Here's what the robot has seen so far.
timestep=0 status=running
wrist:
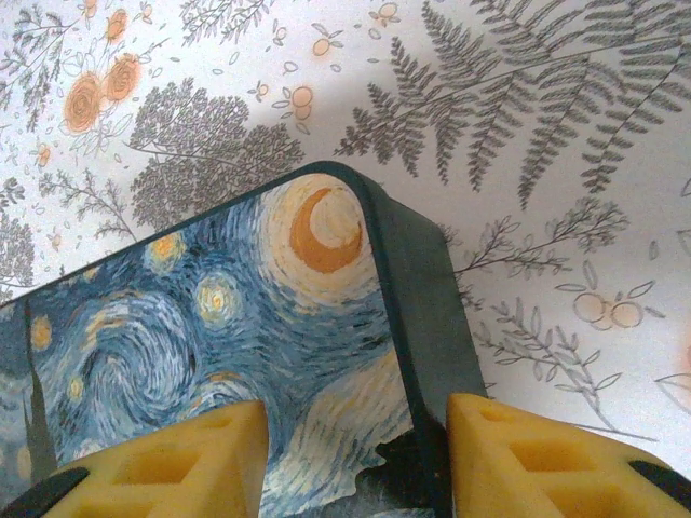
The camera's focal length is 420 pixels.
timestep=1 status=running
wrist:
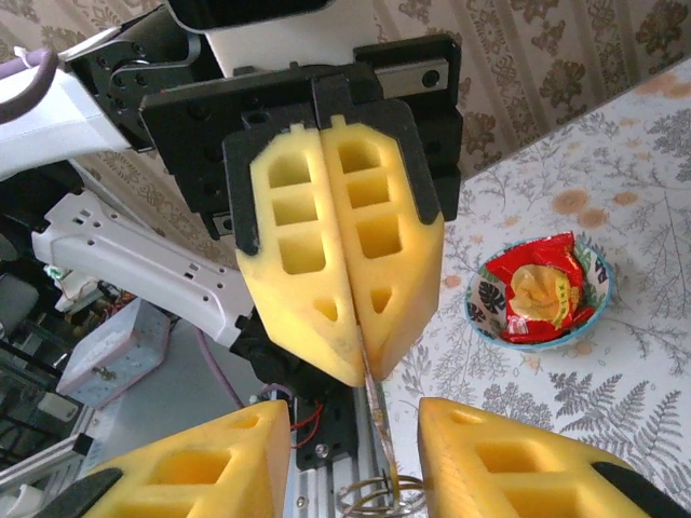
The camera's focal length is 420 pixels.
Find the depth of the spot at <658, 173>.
44.6 centimeters.
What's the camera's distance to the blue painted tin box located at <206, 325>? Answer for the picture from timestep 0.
11.3 centimeters.
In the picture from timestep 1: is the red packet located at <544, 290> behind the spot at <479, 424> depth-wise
Yes.
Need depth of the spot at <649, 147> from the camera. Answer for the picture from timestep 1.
47.6 centimeters.
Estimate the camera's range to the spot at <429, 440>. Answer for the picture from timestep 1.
7.9 centimeters.
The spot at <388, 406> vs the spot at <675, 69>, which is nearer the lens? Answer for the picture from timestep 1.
The spot at <388, 406>.
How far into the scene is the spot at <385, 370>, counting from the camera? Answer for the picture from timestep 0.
9.0 centimeters.
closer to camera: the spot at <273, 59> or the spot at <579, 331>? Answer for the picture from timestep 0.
The spot at <579, 331>.
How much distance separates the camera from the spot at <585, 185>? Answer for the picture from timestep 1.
49.0 centimeters.
